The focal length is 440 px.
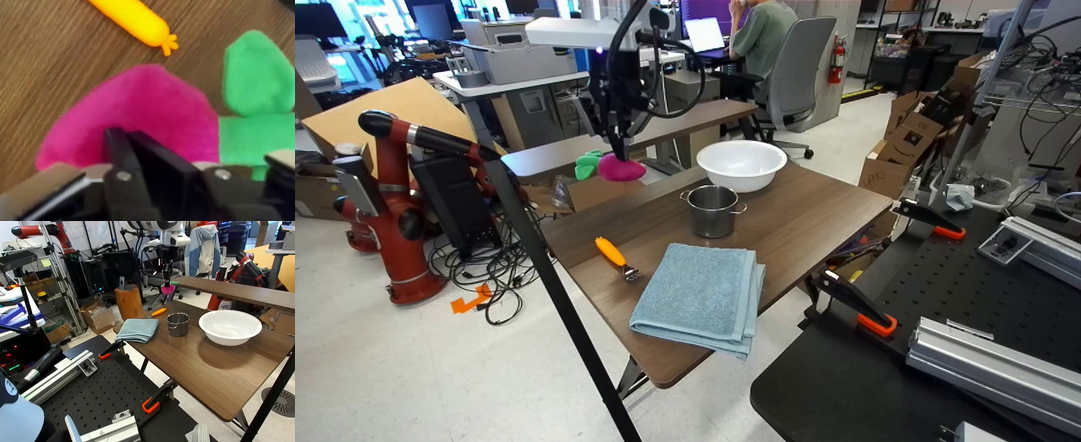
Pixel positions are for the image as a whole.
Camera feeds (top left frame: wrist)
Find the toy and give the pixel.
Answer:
[150, 104]

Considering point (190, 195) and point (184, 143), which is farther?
point (184, 143)

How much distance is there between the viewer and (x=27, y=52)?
31.1 centimetres

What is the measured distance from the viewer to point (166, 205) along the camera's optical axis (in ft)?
0.47

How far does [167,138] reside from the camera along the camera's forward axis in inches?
6.84

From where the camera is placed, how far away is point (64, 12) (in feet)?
1.02

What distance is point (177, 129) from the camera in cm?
17.5

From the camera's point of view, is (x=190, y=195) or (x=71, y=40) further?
(x=71, y=40)

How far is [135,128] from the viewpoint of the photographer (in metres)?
0.17

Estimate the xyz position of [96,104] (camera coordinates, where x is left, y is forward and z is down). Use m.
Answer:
(0.020, 0.170, -0.003)

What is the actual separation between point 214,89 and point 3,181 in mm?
177

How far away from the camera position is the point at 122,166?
12.8 cm

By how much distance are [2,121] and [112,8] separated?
11.6 cm

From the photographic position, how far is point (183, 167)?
136 mm

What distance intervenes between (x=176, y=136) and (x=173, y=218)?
0.137ft

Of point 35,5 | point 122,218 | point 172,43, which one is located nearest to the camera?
point 122,218

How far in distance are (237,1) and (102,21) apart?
0.327 feet

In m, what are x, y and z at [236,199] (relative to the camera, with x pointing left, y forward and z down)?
(-0.022, 0.116, 0.022)
